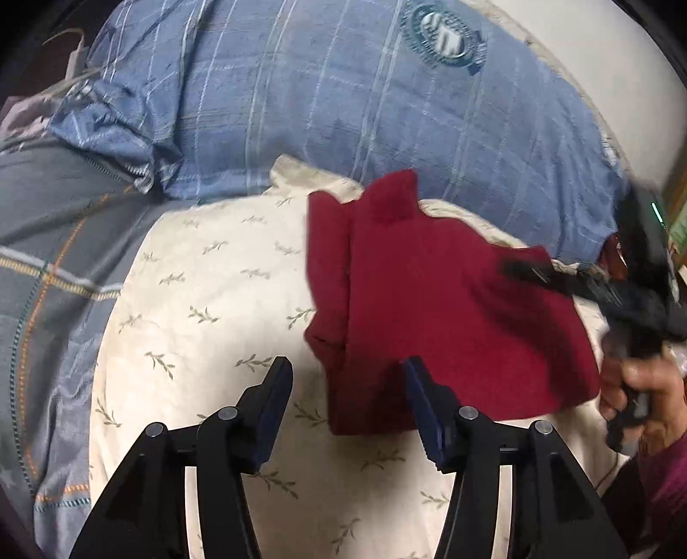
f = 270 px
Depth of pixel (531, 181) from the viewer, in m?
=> About 0.387m.
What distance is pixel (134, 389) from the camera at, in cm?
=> Pixel (134, 389) sits about 11.9cm away.
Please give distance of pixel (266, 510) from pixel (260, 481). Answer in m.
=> Best guess: 0.018m.
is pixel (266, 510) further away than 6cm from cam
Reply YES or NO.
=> YES
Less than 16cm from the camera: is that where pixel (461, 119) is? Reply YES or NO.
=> NO
